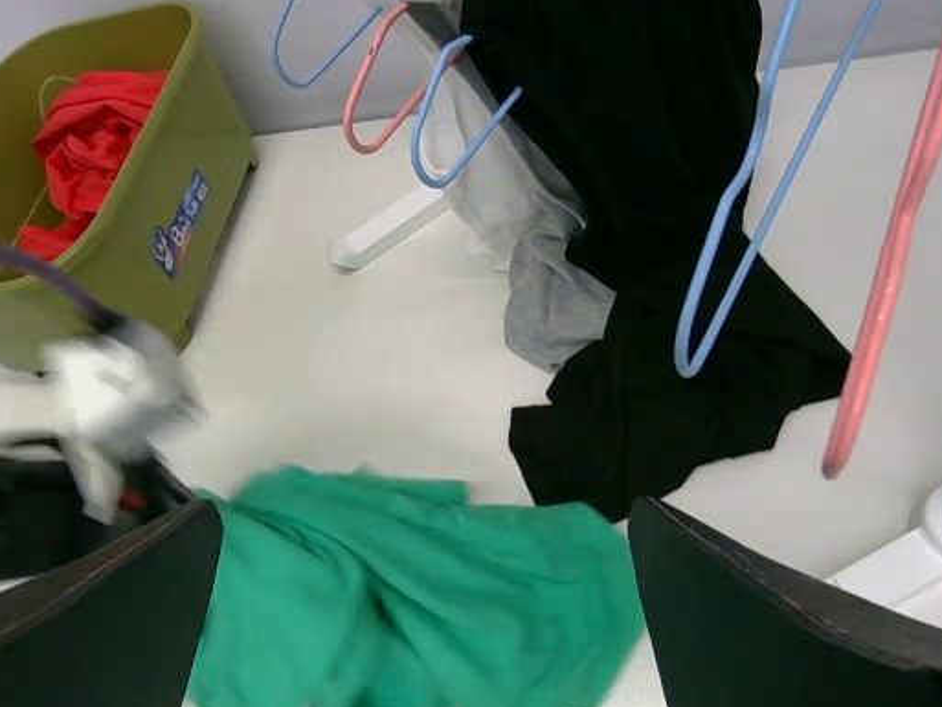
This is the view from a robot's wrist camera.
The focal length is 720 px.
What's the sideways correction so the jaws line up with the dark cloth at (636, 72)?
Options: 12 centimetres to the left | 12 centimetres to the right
12 centimetres to the right
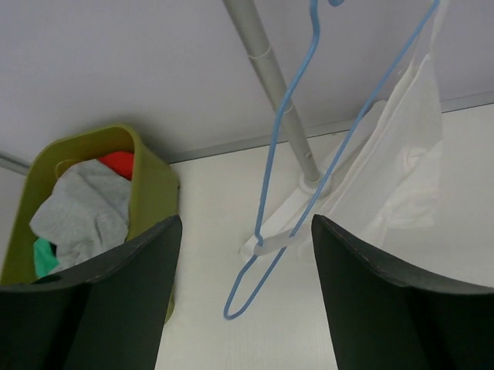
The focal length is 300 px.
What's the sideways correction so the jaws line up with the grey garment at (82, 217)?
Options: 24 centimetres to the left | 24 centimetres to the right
24 centimetres to the left
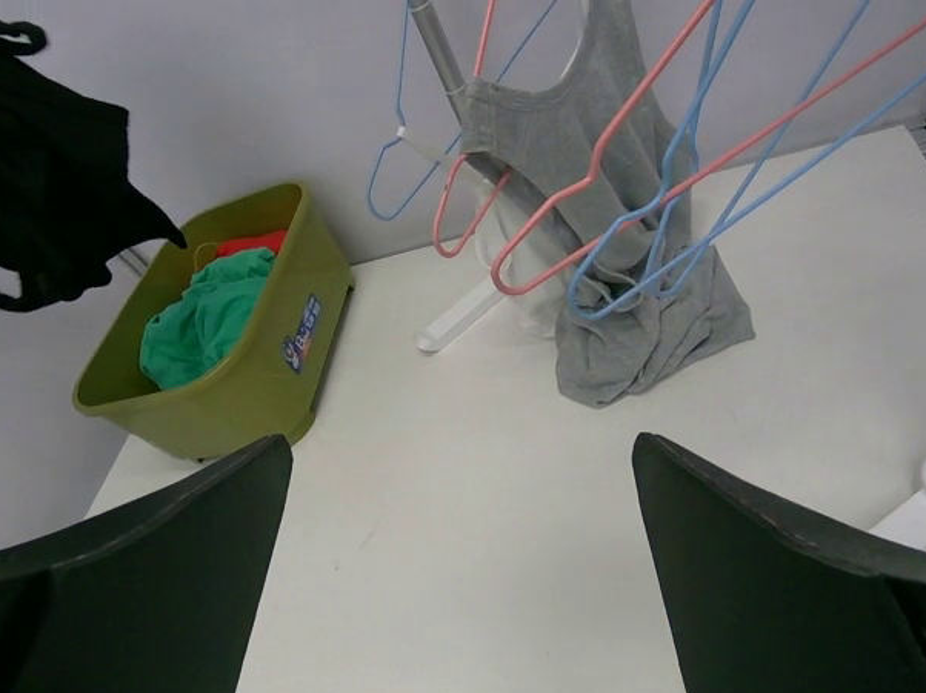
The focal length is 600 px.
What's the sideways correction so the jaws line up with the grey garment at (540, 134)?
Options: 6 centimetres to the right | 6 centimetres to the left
6 centimetres to the right
